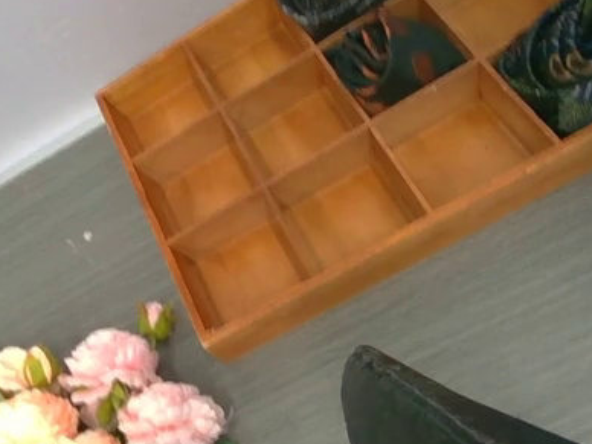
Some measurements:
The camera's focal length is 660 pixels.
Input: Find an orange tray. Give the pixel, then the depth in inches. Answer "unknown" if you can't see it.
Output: column 437, row 223, 17.7 inches
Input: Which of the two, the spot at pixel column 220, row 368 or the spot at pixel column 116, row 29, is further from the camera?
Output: spot at pixel column 116, row 29
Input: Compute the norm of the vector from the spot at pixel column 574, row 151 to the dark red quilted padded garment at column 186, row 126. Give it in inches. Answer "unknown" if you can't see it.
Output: unknown
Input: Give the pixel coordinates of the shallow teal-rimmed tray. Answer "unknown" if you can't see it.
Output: unknown
